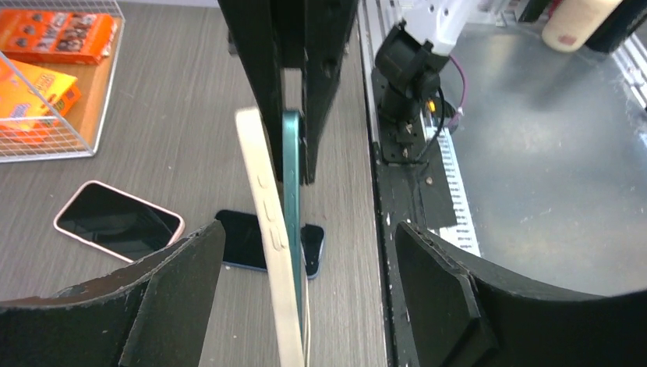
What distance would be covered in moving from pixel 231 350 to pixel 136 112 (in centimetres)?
38.5

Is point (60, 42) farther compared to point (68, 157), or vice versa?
point (60, 42)

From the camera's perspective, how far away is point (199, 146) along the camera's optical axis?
1.643ft

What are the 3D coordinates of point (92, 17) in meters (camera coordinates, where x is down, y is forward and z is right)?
(-0.281, 0.565, -0.392)

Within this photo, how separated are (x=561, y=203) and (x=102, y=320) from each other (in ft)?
1.93

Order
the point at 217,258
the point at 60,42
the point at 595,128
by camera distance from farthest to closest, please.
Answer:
the point at 595,128, the point at 60,42, the point at 217,258

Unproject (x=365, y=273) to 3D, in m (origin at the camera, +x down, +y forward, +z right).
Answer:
(0.114, 0.427, 0.053)

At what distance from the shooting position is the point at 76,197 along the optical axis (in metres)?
0.44

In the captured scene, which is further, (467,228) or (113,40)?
(113,40)

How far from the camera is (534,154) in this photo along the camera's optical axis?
538 mm

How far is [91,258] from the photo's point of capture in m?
0.41

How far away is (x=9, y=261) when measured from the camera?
0.40 meters

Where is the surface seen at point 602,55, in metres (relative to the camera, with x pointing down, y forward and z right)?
(-0.256, 0.675, 0.560)

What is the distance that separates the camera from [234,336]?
0.38 meters

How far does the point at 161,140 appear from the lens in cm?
50.0

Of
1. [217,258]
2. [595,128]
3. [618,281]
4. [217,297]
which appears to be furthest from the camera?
[595,128]

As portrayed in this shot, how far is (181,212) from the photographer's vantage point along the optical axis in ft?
1.47

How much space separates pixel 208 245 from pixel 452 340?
0.286 feet

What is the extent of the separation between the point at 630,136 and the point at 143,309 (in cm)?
76.0

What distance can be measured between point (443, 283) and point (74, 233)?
471 millimetres

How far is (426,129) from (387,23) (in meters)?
0.27

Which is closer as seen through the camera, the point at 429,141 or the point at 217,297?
the point at 217,297

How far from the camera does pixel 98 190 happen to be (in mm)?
444
